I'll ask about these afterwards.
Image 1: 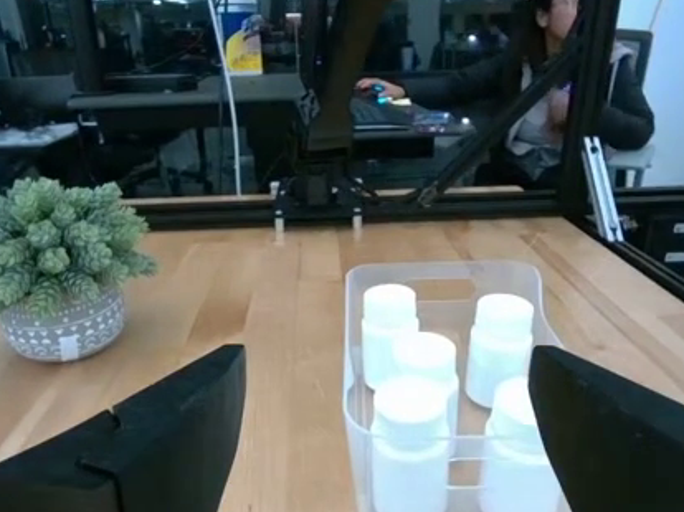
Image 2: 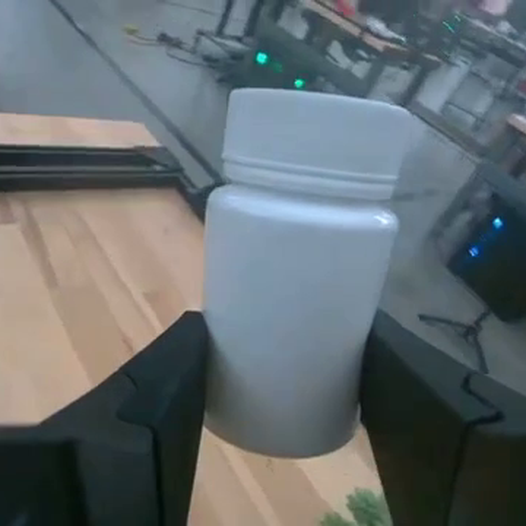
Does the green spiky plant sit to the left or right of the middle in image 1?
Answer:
Left
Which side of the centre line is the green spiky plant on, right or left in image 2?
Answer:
Right
